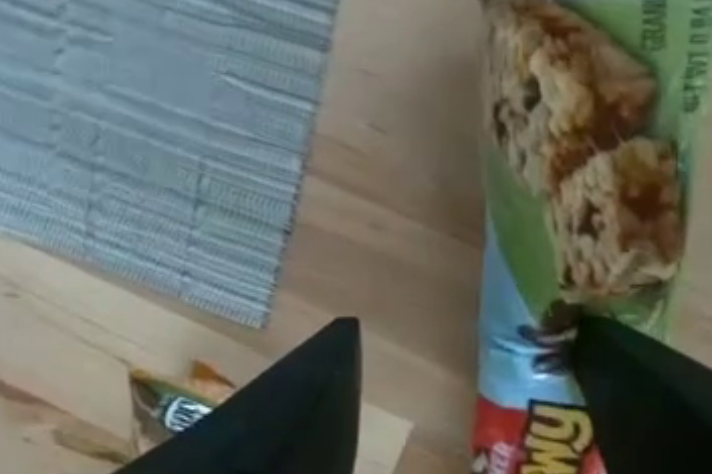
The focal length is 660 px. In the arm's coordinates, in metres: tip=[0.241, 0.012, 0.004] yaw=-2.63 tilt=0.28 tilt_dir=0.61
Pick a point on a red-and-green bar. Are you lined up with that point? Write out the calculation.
Red-and-green bar: at (596, 228)
Spot straight below the gripper: (481, 334)
Error right in the image ≈ 0.016 m
Error up in the image ≈ 0.023 m
Image right, in the arm's axes = (cos(yaw), sin(yaw)) = (cos(-2.63), sin(-2.63)) = (-0.872, -0.490)
Image up, in the arm's axes = (-sin(yaw), cos(yaw)) = (0.490, -0.872)
Move = error right × image right + error up × image up = 0.016 × (-0.872, -0.490) + 0.023 × (0.490, -0.872) = (-0.003, -0.028) m
Target = tip + move = (0.241, 0.012) + (-0.003, -0.028) = (0.238, -0.016) m
Length of the move = √((-0.003)² + (-0.028)²) = 0.028 m
Lined up (within 0.02 m)? 0.028 ≥ 0.02, so no
